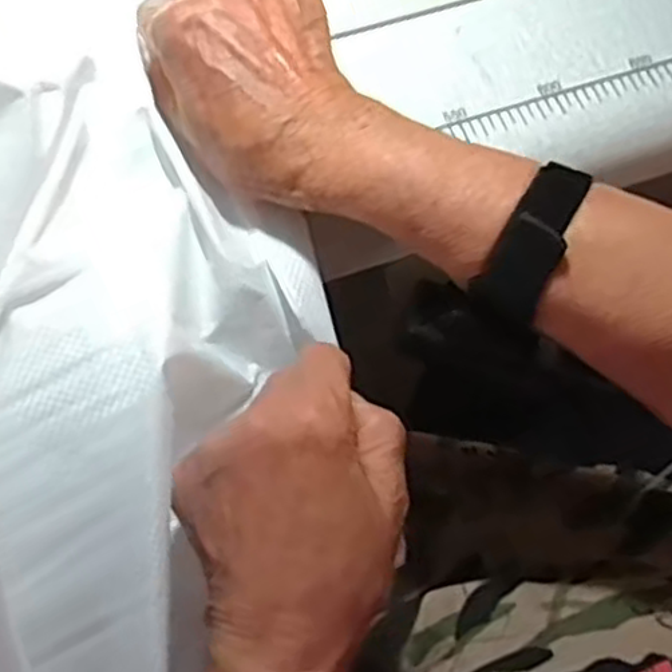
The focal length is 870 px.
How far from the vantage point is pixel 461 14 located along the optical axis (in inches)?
17.19

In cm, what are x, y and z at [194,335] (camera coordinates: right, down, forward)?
(-6.0, 0.0, 37.3)

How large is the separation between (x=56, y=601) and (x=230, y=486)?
0.07m

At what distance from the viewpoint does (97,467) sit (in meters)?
0.31

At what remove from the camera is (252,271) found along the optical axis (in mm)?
372

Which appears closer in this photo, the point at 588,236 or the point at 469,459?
the point at 588,236

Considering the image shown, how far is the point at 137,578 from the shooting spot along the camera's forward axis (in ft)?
1.02

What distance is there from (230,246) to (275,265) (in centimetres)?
2.1

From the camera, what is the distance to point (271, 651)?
296mm

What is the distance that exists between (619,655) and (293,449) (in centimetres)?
18.8

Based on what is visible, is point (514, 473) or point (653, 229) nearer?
point (653, 229)

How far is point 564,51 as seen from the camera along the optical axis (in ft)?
1.40

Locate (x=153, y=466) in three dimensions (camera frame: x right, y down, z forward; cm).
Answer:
(-6.7, 4.8, 32.0)

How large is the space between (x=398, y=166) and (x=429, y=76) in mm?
105

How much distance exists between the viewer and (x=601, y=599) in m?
0.42

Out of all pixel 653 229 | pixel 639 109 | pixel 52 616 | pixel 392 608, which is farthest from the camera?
pixel 392 608

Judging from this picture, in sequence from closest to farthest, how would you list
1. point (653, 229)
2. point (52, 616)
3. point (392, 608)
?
point (52, 616)
point (653, 229)
point (392, 608)

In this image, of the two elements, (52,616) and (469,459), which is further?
(469,459)

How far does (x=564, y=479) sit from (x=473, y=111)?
0.22m

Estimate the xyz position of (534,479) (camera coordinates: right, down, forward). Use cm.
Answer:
(11.6, 8.4, 51.4)

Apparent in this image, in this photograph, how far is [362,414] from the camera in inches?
13.58

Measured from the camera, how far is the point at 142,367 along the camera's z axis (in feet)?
1.06

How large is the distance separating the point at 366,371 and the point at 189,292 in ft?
0.70
